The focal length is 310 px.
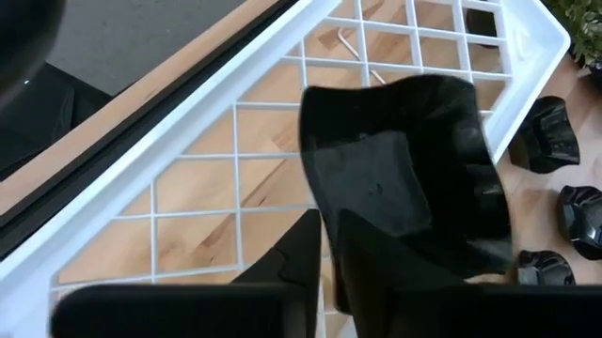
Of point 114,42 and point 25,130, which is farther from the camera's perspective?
point 114,42

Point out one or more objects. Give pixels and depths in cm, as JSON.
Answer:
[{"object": "wavy-edged square plate", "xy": [404, 178], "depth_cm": 11.7}]

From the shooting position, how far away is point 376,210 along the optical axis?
0.367 feet

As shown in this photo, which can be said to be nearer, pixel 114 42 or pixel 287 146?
pixel 287 146

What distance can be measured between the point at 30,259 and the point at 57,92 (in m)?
0.581

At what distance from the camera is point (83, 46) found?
101.4cm

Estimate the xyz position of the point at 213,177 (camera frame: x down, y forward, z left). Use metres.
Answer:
(0.005, 0.272, 0.080)

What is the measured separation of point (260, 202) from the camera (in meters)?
0.282

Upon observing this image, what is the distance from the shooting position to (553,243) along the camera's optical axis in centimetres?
38.0

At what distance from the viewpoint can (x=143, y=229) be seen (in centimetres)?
25.2

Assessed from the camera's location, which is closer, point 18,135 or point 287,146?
point 287,146

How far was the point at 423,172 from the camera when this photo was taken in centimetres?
11.8

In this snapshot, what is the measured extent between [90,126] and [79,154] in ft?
0.082

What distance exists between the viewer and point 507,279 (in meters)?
0.348

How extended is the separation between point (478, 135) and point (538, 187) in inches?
13.89

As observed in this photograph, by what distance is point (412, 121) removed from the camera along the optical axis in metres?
0.121

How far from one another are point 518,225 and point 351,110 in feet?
1.189

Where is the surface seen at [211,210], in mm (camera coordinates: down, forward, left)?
(33, 262, 79)
